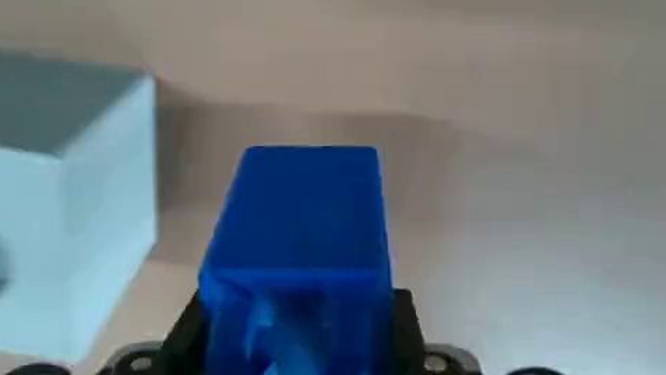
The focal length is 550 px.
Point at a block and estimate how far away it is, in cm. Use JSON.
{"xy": [20, 184], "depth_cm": 18.1}
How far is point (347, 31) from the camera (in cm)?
22.5
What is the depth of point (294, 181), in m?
0.16
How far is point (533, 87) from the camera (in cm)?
23.0
